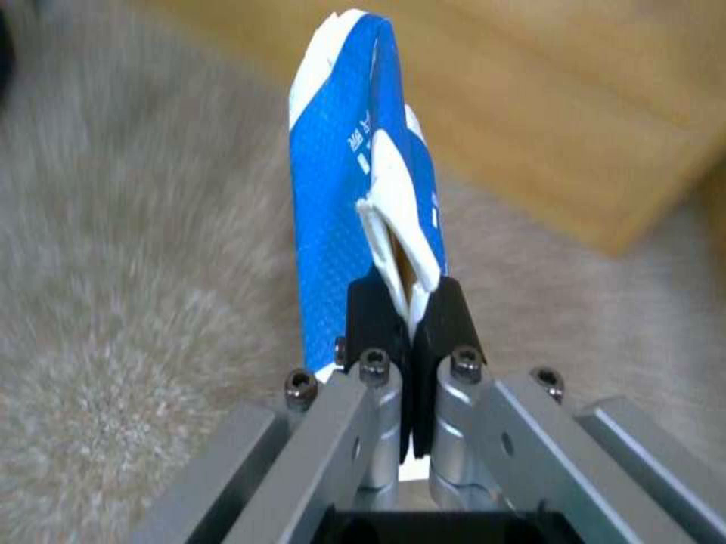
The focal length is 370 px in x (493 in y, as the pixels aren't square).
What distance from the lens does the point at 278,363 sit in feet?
0.69

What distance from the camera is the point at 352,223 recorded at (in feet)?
0.45

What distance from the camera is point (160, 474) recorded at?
0.17 metres

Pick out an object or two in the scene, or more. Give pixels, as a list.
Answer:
- blue-white carton [355,204]

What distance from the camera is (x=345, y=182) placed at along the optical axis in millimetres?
139
